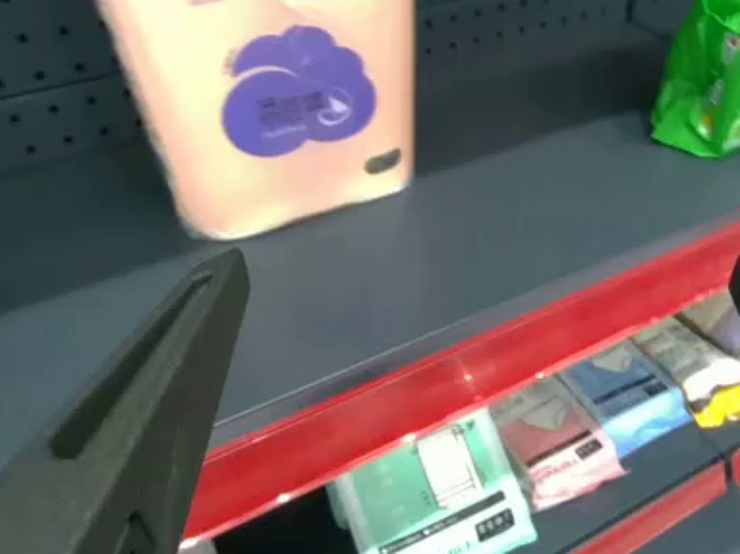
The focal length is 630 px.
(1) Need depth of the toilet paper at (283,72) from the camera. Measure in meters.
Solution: 0.358 meters.
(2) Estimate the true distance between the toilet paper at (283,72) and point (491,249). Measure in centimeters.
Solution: Close to 15.6 centimeters.
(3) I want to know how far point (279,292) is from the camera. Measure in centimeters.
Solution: Somewhere near 37.0 centimeters.
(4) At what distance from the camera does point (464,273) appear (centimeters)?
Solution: Its depth is about 36.3 centimeters.
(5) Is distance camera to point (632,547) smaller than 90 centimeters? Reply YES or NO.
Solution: YES
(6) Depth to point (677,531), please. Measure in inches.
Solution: Somewhere near 39.5 inches.
